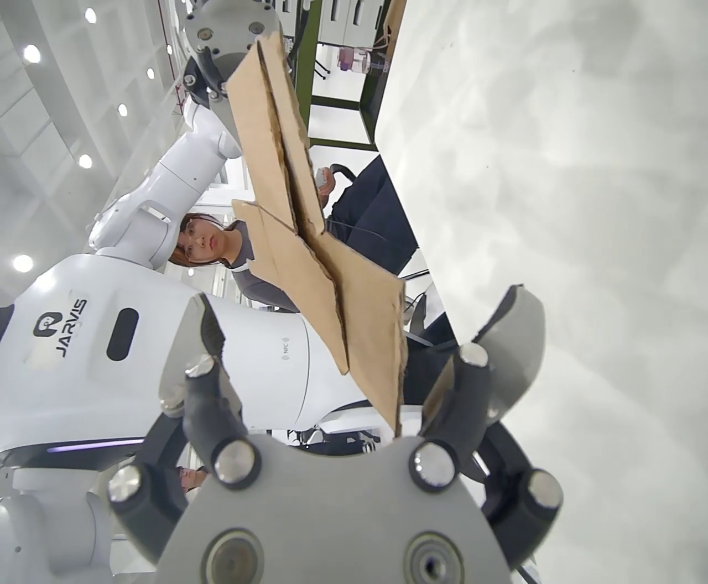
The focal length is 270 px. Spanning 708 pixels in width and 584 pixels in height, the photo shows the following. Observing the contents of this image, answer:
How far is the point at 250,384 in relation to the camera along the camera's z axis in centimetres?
39.4

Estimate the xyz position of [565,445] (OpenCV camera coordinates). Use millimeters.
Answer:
(198, 153, 218)

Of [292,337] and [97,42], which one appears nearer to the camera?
[292,337]

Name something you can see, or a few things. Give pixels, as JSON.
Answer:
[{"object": "cardboard", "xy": [332, 264]}]

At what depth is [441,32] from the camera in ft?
1.181

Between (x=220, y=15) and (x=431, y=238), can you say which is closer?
(x=220, y=15)

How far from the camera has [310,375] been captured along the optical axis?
0.431m

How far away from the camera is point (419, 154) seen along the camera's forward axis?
17.86 inches

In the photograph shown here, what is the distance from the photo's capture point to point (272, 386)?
1.339ft

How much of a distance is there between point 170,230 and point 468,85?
0.558 m

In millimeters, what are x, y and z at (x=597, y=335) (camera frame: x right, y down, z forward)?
(200, 47, 196)

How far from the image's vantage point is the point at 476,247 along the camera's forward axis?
1.092 feet

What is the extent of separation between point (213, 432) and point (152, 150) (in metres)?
6.935

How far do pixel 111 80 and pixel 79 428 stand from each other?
21.846ft

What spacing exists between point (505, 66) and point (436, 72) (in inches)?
5.84

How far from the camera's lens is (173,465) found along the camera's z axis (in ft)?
0.227

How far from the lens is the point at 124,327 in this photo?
321 millimetres

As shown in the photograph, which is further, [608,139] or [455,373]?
[608,139]
